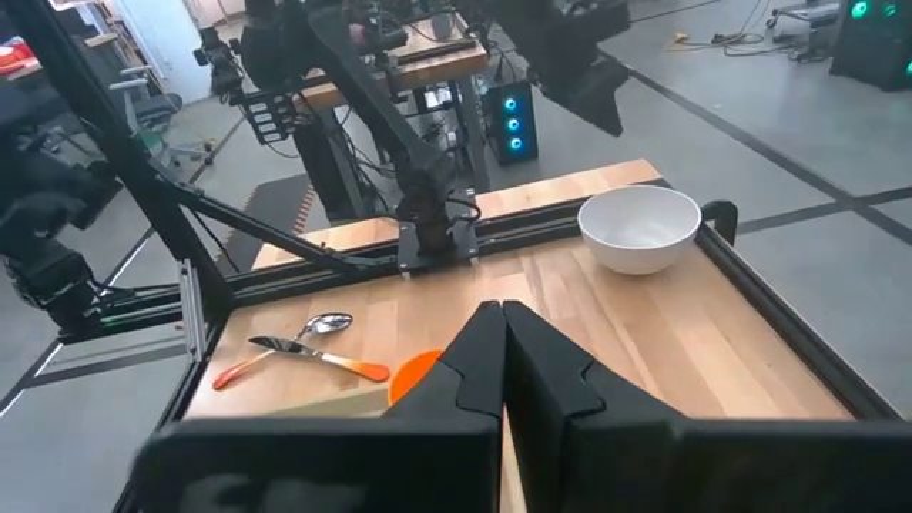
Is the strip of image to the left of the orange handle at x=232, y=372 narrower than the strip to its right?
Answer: Yes.
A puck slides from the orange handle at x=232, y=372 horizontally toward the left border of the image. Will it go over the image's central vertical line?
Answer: No.
